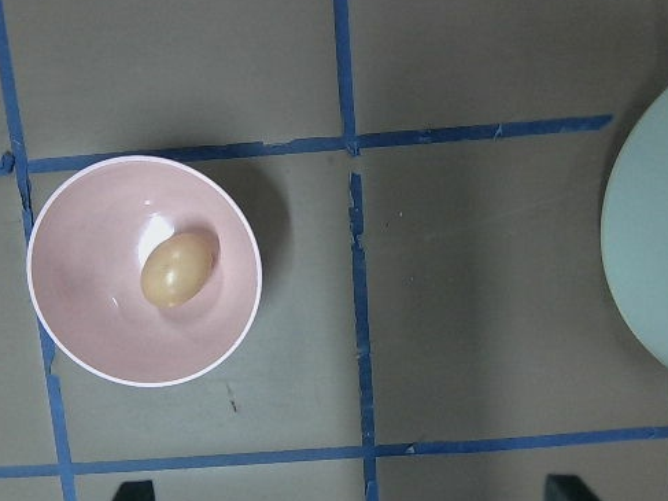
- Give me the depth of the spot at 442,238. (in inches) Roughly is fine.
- Depth: 18 inches.
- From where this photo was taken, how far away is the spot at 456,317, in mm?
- The spot at 456,317 sits about 475 millimeters away.
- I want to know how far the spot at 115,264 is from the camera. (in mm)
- Roughly 449 millimeters.
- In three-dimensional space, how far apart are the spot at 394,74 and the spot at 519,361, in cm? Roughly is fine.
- ~23 centimeters
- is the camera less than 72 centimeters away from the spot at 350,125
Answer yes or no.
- yes
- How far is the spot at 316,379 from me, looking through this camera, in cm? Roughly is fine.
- About 48 centimeters.
